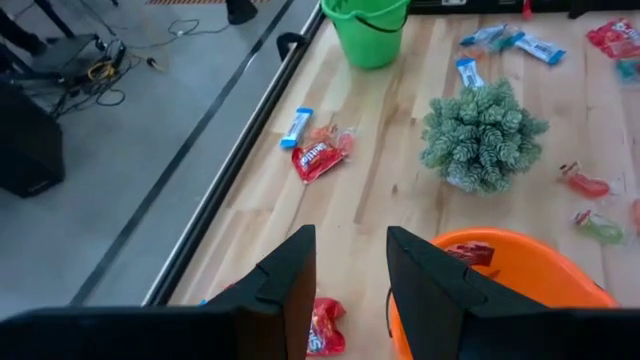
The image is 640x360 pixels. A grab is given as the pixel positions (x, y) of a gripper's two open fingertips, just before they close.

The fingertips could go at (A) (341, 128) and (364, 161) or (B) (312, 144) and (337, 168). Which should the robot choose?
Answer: B

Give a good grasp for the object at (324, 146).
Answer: [[311, 142], [331, 177]]

